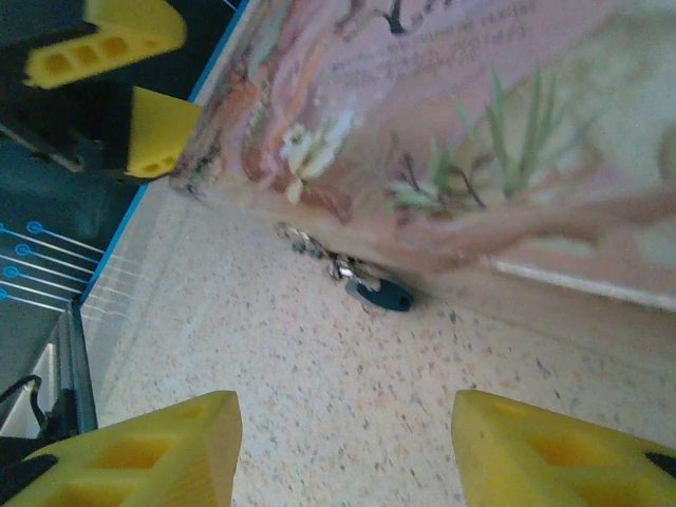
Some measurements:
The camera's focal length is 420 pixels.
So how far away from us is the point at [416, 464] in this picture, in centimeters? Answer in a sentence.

The point at [416, 464] sits 15.8 cm from the camera.

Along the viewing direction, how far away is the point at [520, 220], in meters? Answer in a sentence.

The point at [520, 220] has a depth from the camera of 0.072 m.

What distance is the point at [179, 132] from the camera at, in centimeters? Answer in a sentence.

Relative to the camera, the point at [179, 132] sits at a depth of 25.5 cm.

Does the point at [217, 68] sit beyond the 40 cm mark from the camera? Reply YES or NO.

YES

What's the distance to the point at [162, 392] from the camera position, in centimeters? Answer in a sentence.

Looking through the camera, the point at [162, 392] is about 32.2 cm away.

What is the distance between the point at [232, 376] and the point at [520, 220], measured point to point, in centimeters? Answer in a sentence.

The vector from the point at [232, 376] to the point at [520, 220] has a length of 23.2 cm.

